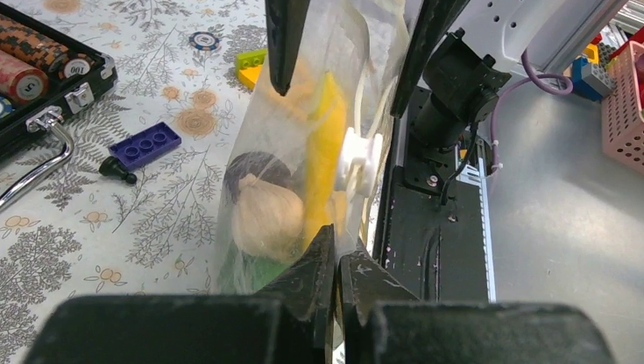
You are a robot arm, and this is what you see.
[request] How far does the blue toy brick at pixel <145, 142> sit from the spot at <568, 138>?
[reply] 63.2 cm
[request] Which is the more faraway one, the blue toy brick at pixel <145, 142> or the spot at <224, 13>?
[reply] The spot at <224, 13>
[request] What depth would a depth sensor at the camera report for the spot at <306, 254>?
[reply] 11.0 cm
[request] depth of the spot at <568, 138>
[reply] 60.5 cm
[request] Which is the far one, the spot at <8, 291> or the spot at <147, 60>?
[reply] The spot at <147, 60>
